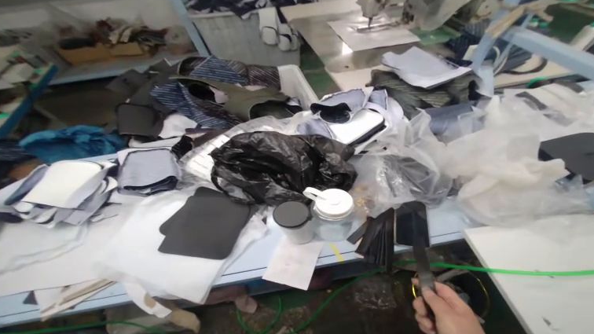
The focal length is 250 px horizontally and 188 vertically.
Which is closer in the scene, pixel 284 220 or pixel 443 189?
pixel 284 220

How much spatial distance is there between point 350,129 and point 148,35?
3365mm

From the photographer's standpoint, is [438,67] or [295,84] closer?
[438,67]

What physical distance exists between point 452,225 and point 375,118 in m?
0.380

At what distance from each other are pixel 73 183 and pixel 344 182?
26.05 inches

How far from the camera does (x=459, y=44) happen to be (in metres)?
0.931

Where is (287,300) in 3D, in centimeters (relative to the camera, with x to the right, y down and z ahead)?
(-4.0, 81.8, 110.3)

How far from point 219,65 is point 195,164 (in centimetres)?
71.7

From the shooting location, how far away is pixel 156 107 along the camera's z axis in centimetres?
101.2

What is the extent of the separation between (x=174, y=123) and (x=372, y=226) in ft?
2.750

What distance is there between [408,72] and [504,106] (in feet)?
1.273

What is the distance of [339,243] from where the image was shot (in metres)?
0.563

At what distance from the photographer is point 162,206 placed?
68.2cm

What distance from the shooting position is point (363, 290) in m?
1.085

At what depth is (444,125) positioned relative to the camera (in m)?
0.627

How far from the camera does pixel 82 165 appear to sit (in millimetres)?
690

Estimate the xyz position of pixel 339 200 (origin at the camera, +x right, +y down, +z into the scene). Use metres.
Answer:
(0.077, 0.080, 0.432)

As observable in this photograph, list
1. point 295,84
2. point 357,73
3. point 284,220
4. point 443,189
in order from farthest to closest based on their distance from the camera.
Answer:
point 295,84 → point 357,73 → point 443,189 → point 284,220

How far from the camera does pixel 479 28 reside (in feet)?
2.996

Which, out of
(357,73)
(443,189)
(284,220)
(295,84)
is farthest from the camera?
(295,84)

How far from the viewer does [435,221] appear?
0.580m

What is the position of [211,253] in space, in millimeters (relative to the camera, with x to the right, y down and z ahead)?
(-196, 267, 573)
